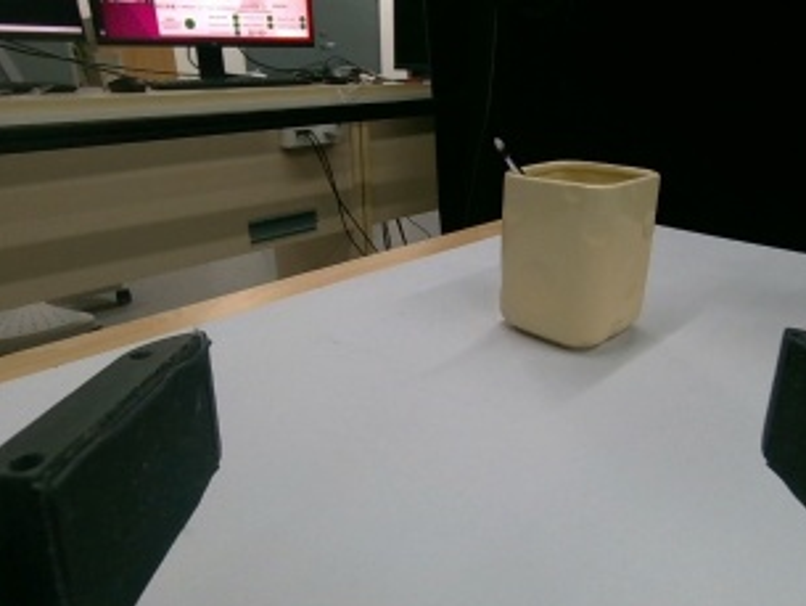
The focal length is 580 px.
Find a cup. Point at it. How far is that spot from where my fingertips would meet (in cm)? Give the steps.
Where the fingertips would meet: pixel (477, 356), depth ≈ 11.4 cm
Cup: pixel (577, 250), depth ≈ 34.8 cm
Ahead = object depth - fingertip depth = 34.8 - 11.4 = 23.4 cm
Right of the fingertips ≈ 8.0 cm
Down from the fingertips ≈ -4.9 cm
Distance = sqrt(ahead^2 + right^2 + down^2) = sqrt(23.4^2 + 8.0^2 + (-4.9)^2) = 25.2 cm
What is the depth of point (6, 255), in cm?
120.9
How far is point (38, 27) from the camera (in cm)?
141.5
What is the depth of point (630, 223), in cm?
35.4
